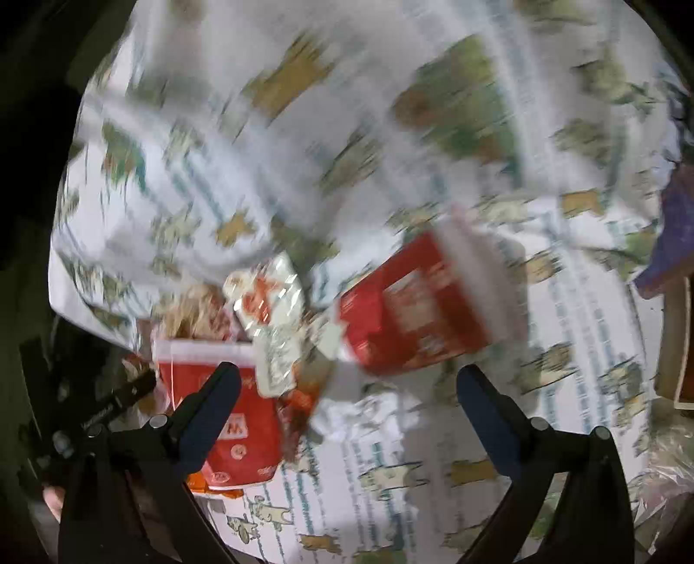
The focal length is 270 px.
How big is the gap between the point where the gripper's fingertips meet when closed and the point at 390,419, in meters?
0.086

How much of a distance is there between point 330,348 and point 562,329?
16.7 centimetres

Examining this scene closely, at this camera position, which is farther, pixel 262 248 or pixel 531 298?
pixel 262 248

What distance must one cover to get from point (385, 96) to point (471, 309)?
0.346 ft

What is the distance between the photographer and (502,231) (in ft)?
0.576

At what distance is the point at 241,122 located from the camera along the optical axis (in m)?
0.109

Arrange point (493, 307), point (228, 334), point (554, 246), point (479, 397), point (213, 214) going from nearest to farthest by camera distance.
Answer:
point (479, 397) < point (493, 307) < point (554, 246) < point (213, 214) < point (228, 334)

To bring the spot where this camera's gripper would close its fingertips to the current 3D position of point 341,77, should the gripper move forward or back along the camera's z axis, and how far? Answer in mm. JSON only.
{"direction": "back", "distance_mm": 43}

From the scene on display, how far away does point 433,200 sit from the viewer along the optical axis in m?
0.176

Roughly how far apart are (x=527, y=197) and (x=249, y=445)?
28.4 centimetres

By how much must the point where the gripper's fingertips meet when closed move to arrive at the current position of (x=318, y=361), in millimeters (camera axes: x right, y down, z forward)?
(-18, 6, 26)

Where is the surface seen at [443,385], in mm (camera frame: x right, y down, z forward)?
(70, 69, 173)

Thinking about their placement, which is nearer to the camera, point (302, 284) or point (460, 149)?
point (460, 149)

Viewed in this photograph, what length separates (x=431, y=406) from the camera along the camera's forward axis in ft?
0.564

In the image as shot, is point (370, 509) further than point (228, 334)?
No

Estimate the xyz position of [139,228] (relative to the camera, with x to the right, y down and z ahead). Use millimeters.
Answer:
(-188, -56, 184)

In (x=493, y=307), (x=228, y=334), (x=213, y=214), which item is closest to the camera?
(x=493, y=307)

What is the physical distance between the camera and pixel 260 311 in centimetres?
22.5

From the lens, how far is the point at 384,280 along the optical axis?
143mm

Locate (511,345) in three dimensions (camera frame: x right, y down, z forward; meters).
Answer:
(0.118, 0.040, 0.161)

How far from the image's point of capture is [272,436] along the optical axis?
0.631 feet

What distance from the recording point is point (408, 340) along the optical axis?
13.1cm

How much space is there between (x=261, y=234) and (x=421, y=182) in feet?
0.422

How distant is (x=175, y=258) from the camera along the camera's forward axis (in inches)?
8.65

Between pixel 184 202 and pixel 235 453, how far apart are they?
0.208m

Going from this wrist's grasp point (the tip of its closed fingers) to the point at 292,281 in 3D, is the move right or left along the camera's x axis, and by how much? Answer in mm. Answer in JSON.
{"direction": "left", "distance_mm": 44}

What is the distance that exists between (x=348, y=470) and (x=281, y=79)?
0.831 feet
